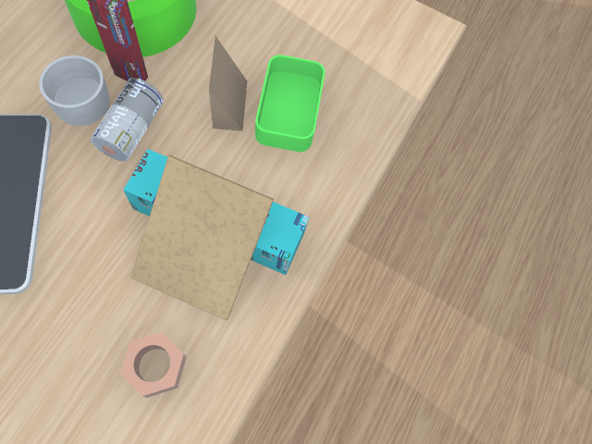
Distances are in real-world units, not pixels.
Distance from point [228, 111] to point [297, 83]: 3 in
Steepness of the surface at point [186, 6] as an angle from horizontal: 90 degrees
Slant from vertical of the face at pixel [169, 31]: 0 degrees
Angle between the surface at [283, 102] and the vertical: 90 degrees
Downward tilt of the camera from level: 69 degrees
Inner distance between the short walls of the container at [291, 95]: 3 in
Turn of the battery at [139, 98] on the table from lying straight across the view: 67 degrees
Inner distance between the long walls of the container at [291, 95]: 2 in
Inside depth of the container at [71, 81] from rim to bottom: 1 in
